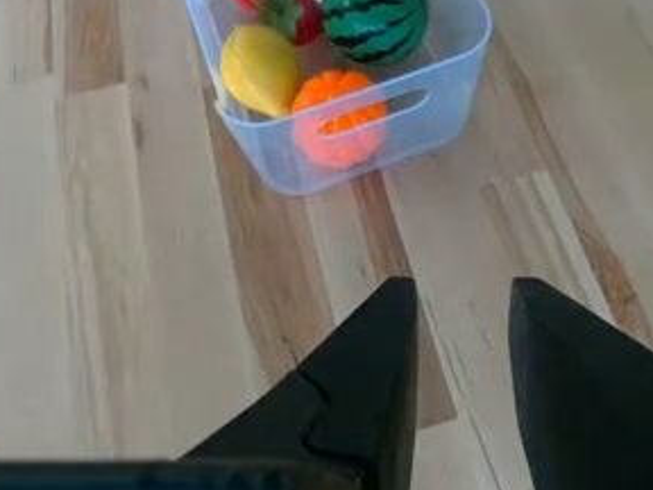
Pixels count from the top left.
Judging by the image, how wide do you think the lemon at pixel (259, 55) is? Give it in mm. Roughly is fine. ~43 millimetres.
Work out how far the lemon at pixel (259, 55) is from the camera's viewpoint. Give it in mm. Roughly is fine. ~391 millimetres.
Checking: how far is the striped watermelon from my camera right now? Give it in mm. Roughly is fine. ~398 millimetres.
